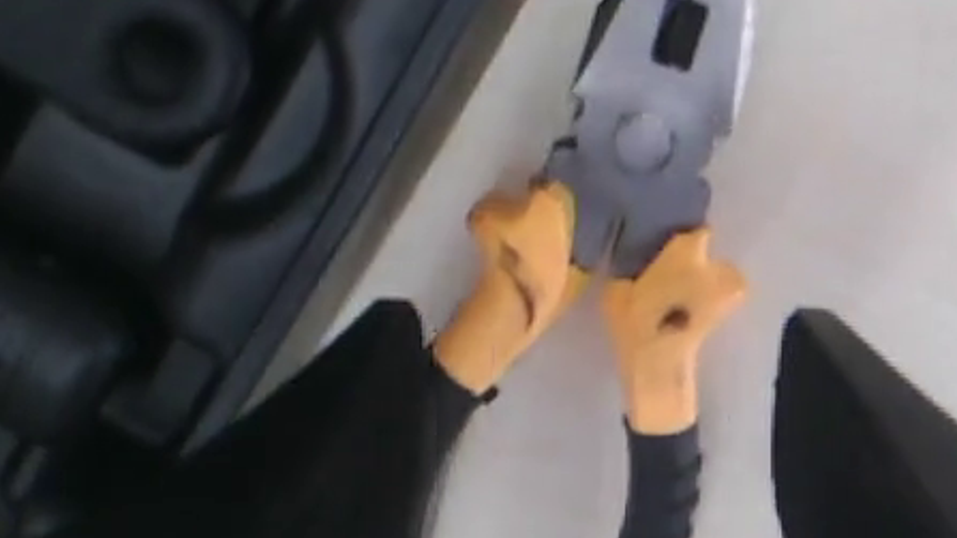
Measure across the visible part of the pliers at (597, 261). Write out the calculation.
Actual size ≈ 4.4 cm
Edge pixels: (473, 234), (744, 295)
Size in pixels = √((744 − 473)² + (295 − 234)²) = 278 px
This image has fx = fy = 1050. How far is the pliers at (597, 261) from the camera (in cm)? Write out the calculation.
Distance = focal length × actual size ÷ size in pixels = 1050 × 4.4 ÷ 278 = 16.6 cm
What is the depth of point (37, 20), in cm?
14.5
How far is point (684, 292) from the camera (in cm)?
16.4
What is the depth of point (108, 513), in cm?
7.3
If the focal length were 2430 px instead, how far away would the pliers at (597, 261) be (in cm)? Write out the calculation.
Distance = focal length × actual size ÷ size in pixels = 2430 × 4.4 ÷ 278 = 38.5 cm
